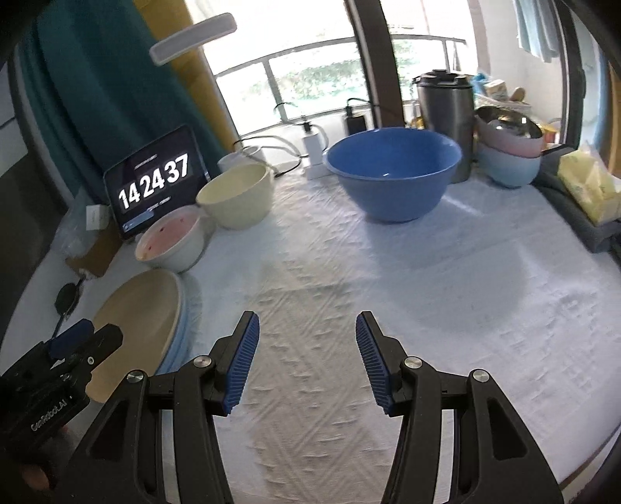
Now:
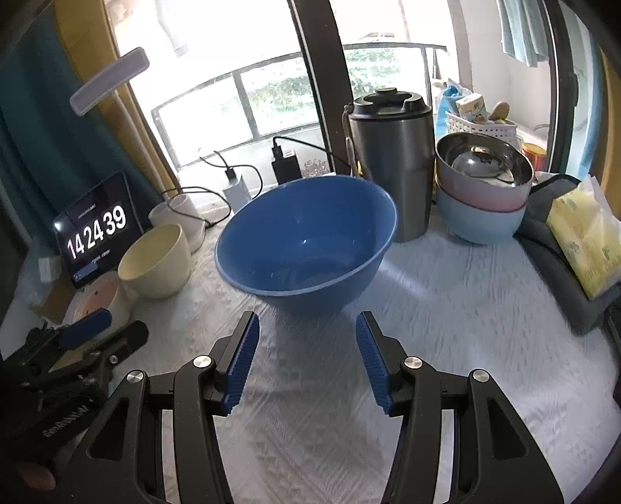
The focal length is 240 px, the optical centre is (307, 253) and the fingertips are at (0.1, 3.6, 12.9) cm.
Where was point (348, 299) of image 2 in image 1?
[422, 212]
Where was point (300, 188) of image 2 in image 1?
[379, 134]
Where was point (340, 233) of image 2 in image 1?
[410, 171]
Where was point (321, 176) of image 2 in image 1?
[394, 128]
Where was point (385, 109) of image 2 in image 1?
[441, 82]
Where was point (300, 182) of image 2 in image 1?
[376, 131]
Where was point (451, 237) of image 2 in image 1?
[488, 182]
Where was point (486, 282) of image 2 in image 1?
[518, 210]
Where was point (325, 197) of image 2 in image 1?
[400, 141]
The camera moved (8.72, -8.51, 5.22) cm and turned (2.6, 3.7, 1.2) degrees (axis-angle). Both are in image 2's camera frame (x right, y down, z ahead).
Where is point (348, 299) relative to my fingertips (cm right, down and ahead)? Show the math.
In image 1: (422, 212)
Lens distortion: too large to triangulate
Estimated depth: about 19.6 cm
Right of the camera: about 3.5 cm
Down from the camera: about 3.9 cm
From the fingertips = (right, down, depth) - fingertips = (3.5, 3.9, 19.6) - (0.1, 3.6, 12.9) = (3.4, 0.3, 6.7) cm
Would closing now pinch that exact spot? no
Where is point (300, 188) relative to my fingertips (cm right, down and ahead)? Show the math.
In image 1: (379, 134)
Lens distortion: too large to triangulate
Estimated depth: about 26.5 cm
Right of the camera: about -0.7 cm
Down from the camera: about -7.4 cm
From the fingertips = (right, down, depth) - fingertips = (-0.7, -7.4, 26.5) - (0.1, 3.6, 12.9) = (-0.8, -11.0, 13.6) cm
Would closing now pinch that exact spot? no
